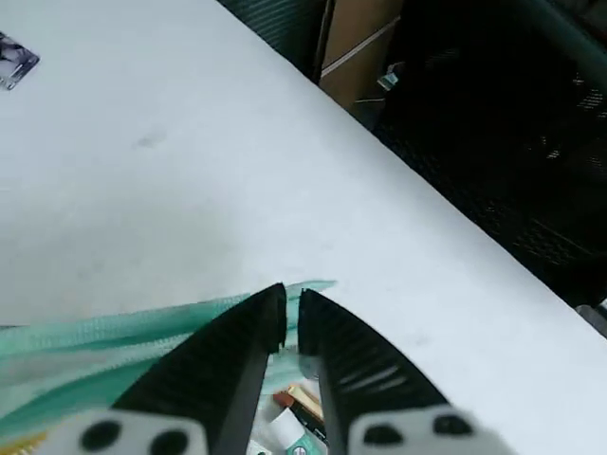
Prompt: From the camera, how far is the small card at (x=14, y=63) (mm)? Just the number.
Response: 401

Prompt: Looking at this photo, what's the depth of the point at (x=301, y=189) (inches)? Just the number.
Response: 16.6

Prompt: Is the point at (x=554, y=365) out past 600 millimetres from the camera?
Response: no

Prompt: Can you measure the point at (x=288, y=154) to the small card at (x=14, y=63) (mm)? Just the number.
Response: 271

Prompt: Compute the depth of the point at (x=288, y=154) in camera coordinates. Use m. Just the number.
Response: 0.436

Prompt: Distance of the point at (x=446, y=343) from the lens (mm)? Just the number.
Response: 385

